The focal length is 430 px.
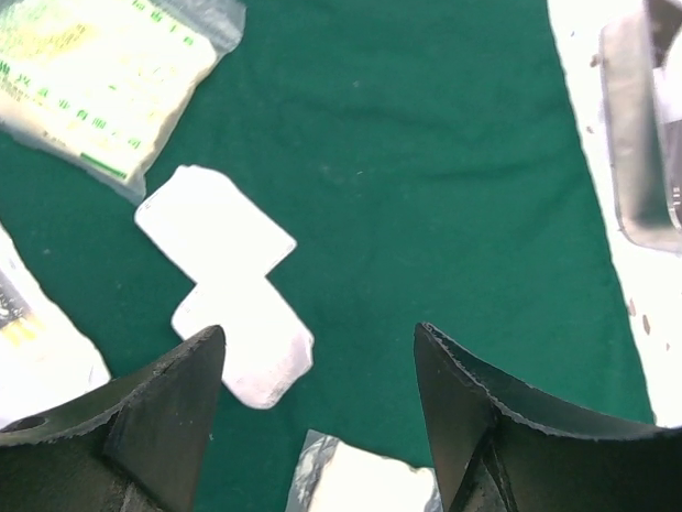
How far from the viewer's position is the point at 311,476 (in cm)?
21.4

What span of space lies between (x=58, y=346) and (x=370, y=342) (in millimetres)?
152

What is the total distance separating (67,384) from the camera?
17.7 cm

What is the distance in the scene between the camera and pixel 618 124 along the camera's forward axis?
38.4cm

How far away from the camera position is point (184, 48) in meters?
0.209

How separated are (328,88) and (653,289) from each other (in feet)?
1.124

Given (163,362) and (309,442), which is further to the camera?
(309,442)

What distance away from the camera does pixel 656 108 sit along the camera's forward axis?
35.6cm

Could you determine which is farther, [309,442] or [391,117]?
[391,117]

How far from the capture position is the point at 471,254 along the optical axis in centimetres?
29.1

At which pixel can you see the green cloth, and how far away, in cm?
(425, 158), 28.7 cm

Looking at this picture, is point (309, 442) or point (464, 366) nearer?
point (464, 366)

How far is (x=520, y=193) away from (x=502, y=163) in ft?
0.088

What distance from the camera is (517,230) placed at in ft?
1.030

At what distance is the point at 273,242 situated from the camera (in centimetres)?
22.6

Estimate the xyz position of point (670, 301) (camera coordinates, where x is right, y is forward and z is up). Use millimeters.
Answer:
(306, 392, -42)

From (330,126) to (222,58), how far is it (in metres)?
0.070

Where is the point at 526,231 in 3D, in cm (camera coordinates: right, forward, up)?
(13.8, 31.8, 1.8)
